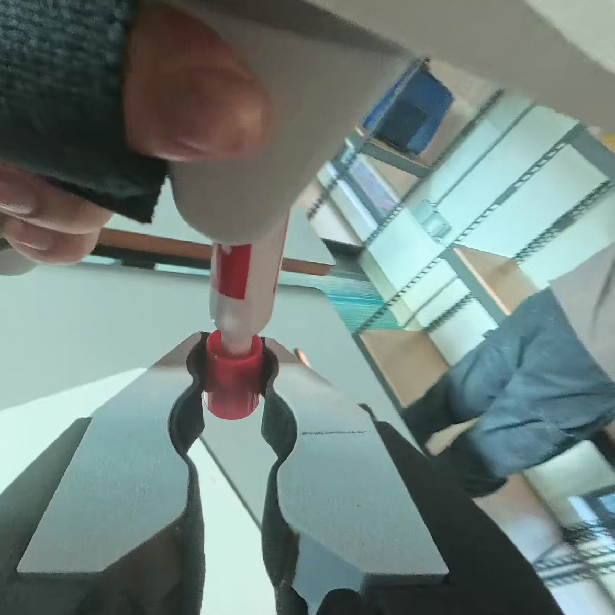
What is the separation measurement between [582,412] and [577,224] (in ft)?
4.374

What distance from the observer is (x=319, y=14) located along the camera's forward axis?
69mm

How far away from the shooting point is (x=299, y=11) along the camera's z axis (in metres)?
0.069

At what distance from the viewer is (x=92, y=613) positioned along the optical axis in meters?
0.050

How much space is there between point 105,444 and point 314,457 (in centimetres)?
4.3

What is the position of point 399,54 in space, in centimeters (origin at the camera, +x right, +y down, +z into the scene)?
(1.2, -3.6, 7.3)

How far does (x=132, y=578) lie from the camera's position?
0.056 meters

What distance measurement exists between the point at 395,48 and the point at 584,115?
0.031 meters

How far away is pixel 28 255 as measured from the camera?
0.363 ft

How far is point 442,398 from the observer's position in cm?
144.3

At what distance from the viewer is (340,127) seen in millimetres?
79

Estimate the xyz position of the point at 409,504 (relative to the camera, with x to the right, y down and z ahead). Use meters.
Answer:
(0.018, 0.036, 0.074)

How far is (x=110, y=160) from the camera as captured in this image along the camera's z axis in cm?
6.9

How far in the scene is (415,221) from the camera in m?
2.786

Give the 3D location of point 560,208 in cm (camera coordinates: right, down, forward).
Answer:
(112.4, -41.1, 227.6)

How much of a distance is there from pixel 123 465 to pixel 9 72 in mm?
65
